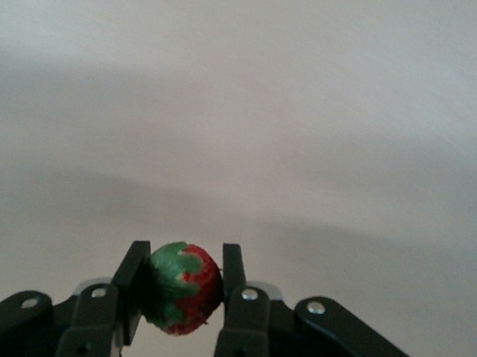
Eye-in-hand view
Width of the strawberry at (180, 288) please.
3.0 centimetres

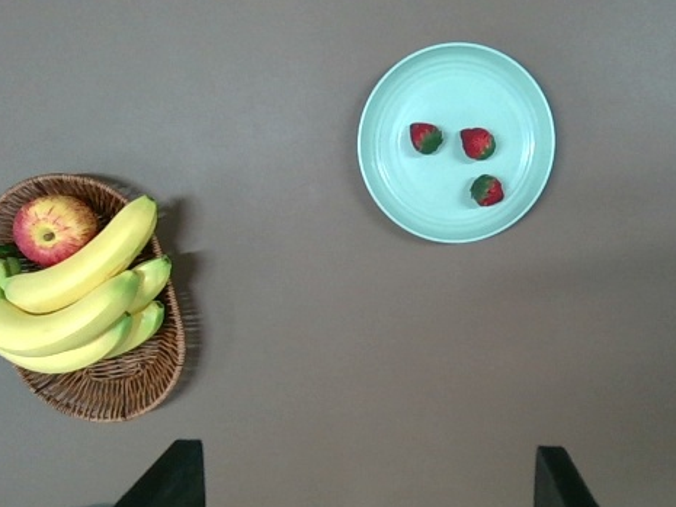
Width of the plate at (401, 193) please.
19.8 centimetres

